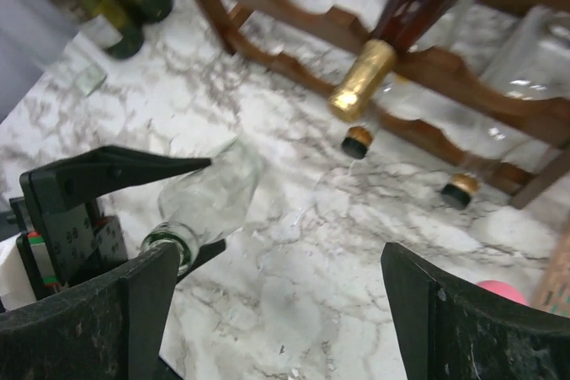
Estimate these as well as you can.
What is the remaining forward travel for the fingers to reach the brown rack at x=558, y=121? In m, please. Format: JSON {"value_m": 0.123}
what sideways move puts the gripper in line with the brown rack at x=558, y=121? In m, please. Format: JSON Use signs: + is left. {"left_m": -0.189}
